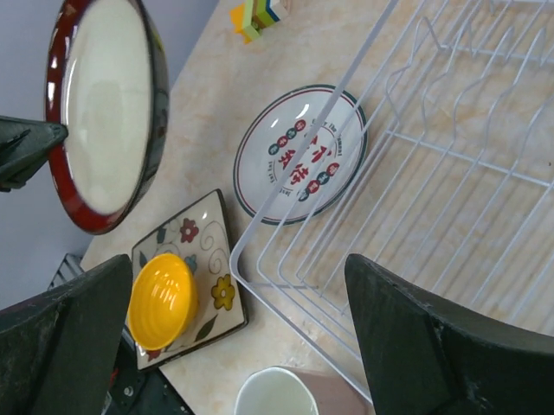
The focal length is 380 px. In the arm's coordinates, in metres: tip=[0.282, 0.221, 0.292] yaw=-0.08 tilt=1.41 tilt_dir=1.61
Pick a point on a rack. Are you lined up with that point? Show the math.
Rack: pixel (476, 203)
Going straight down, the gripper lands at: (419, 348)
Error right in the image: about 0.080 m
Error up in the image: about 0.123 m
Image right, in the arm's axes = (cos(yaw), sin(yaw)) = (cos(-0.08), sin(-0.08)) = (0.997, -0.080)
Image up, in the arm's axes = (-sin(yaw), cos(yaw)) = (0.080, 0.997)
Move = error right * image right + error up * image up = 0.080 * (0.997, -0.080) + 0.123 * (0.080, 0.997) = (0.090, 0.116) m
New position = tip + move = (0.282, 0.221) + (0.090, 0.116) = (0.372, 0.337) m
Length of the move = sqrt(0.090^2 + 0.116^2) = 0.147 m
Lined up (within 0.02 m)? 0.147 >= 0.02, so no
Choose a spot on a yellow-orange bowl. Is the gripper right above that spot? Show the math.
Yellow-orange bowl: pixel (163, 306)
Going straight down, the gripper lands at: (419, 348)
Error right in the image: about -0.315 m
Error up in the image: about 0.079 m
Image right, in the arm's axes = (cos(yaw), sin(yaw)) = (cos(-0.08), sin(-0.08)) = (0.997, -0.080)
Image up, in the arm's axes = (-sin(yaw), cos(yaw)) = (0.080, 0.997)
Move = error right * image right + error up * image up = -0.315 * (0.997, -0.080) + 0.079 * (0.080, 0.997) = (-0.308, 0.104) m
New position = tip + move = (0.282, 0.221) + (-0.308, 0.104) = (-0.026, 0.325) m
Length of the move = sqrt((-0.308)^2 + 0.104^2) = 0.325 m
Lined up (within 0.02 m)? 0.325 >= 0.02, so no
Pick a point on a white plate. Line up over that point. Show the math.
White plate: pixel (272, 140)
Going straight down, the gripper lands at: (419, 348)
Error right in the image: about -0.142 m
Error up in the image: about 0.302 m
Image right, in the arm's axes = (cos(yaw), sin(yaw)) = (cos(-0.08), sin(-0.08)) = (0.997, -0.080)
Image up, in the arm's axes = (-sin(yaw), cos(yaw)) = (0.080, 0.997)
Move = error right * image right + error up * image up = -0.142 * (0.997, -0.080) + 0.302 * (0.080, 0.997) = (-0.117, 0.312) m
New position = tip + move = (0.282, 0.221) + (-0.117, 0.312) = (0.165, 0.533) m
Length of the move = sqrt((-0.117)^2 + 0.312^2) = 0.333 m
Lined up to begin with (within 0.02 m)? 0.333 >= 0.02, so no
